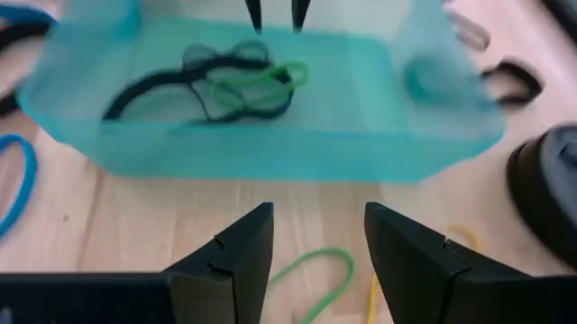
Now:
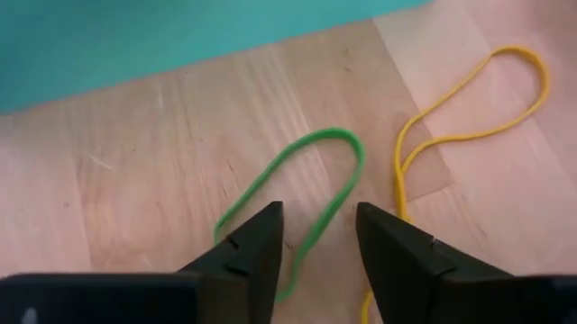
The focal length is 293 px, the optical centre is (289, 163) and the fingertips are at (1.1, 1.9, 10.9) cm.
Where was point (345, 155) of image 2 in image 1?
[342, 268]
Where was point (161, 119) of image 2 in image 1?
[235, 210]
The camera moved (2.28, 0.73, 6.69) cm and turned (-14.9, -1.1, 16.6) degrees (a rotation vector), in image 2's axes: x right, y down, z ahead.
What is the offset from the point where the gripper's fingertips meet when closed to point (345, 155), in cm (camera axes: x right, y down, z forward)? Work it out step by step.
In image 1: (342, 268)
Lens distortion: small
Corrected for the turn = (342, 268) rotated by (14.9, 1.1, -16.6) degrees = (361, 170)
Shift in x = 361 - 345 = 16 px
Pixels from centre = 361 - 289 = 72 px
Depth = (focal length * move right - pixels from centre * move ahead) / shift = (293 * 2.28 - 72 * 6.69) / 16 = (668.04 - 481.68) / 16 = 186.36 / 16 = 11.6 cm
Right of the camera = (x - centre x) * depth / focal length = (345 - 289) * 11.6 / 293 = 2.2 cm
Down from the camera = (y - centre y) * depth / focal length = (155 - 163) * 11.6 / 293 = -0.3 cm
Offset = (right, down, depth) - fingertips = (2.2, -0.3, 11.6) - (1.1, 1.9, 10.9) = (1.1, -2.2, 0.7) cm
Between the fingers? no
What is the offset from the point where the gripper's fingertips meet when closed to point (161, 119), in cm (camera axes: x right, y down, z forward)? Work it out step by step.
In image 1: (235, 210)
Lens distortion: small
Corrected for the turn = (235, 210) rotated by (14.9, 1.1, -16.6) degrees = (246, 147)
Shift in x = 246 - 161 = 85 px
Pixels from centre = 246 - 289 = -43 px
Depth = (focal length * move right - pixels from centre * move ahead) / shift = (293 * 2.28 - (-43) * 6.69) / 85 = (668.04 - (-287.67)) / 85 = 955.71 / 85 = 11.2 cm
Right of the camera = (x - centre x) * depth / focal length = (161 - 289) * 11.2 / 293 = -4.9 cm
Down from the camera = (y - centre y) * depth / focal length = (119 - 163) * 11.2 / 293 = -1.7 cm
Offset = (right, down, depth) - fingertips = (-4.9, -1.7, 11.2) - (1.1, 1.9, 10.9) = (-6.0, -3.6, 0.3) cm
Between the fingers? no
